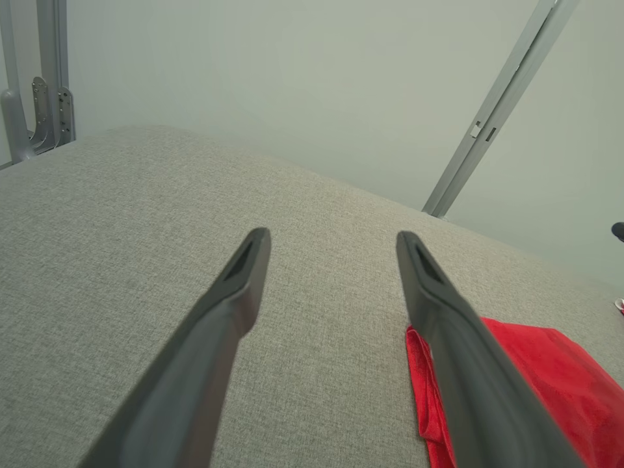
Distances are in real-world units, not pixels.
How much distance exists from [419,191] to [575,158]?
0.358 meters

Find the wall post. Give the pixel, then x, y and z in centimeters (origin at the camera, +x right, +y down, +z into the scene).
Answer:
[492, 110], at (39.0, -26.8, 65.6)

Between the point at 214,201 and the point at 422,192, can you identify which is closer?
the point at 214,201

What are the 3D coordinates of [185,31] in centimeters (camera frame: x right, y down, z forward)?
(-23.7, -38.0, 57.9)

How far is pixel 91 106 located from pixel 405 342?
0.807m

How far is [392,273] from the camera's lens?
0.324m

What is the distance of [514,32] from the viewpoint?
0.563 metres

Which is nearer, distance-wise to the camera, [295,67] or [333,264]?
[333,264]

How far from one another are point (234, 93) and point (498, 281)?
22.87 inches

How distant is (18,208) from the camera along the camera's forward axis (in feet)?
0.826

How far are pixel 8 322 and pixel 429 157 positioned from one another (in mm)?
739

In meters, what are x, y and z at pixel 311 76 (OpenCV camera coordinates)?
(-0.002, -0.313, 0.616)

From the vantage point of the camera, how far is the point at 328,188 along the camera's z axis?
0.438 metres

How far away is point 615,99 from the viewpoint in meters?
0.612

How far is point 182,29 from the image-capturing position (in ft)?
1.895

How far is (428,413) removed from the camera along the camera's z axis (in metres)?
0.218

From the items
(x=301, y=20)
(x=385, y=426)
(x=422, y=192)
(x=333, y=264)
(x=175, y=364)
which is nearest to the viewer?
(x=175, y=364)

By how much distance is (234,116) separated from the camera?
2.192ft
